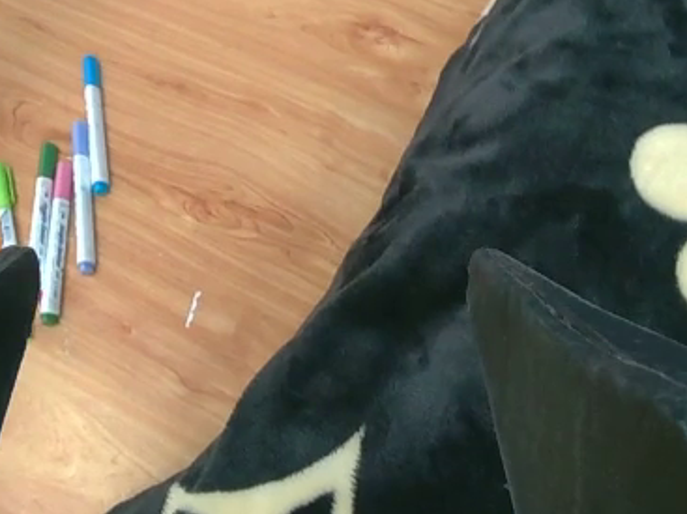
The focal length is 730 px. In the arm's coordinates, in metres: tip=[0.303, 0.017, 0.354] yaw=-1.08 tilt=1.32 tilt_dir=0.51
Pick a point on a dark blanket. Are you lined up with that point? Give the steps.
Dark blanket: at (654, 126)
Where the gripper would land if it went straight down: (296, 404)
Gap right in the picture ≈ 0.156 m
Gap up in the picture ≈ 0.108 m
Picture right, in the arm's axes = (cos(yaw), sin(yaw)) = (cos(-1.08), sin(-1.08)) = (0.471, -0.882)
Picture up, in the arm's axes = (-sin(yaw), cos(yaw)) = (0.882, 0.471)
Move = gap right * picture right + gap up * picture up = 0.156 * (0.471, -0.882) + 0.108 * (0.882, 0.471) = (0.169, -0.087) m
Target = tip + move = (0.303, 0.017) + (0.169, -0.087) = (0.472, -0.070) m
Distance to move = sqrt(0.169^2 + (-0.087)^2) = 0.190 m
Lined up (within 0.02 m)? 0.190 >= 0.02, so no
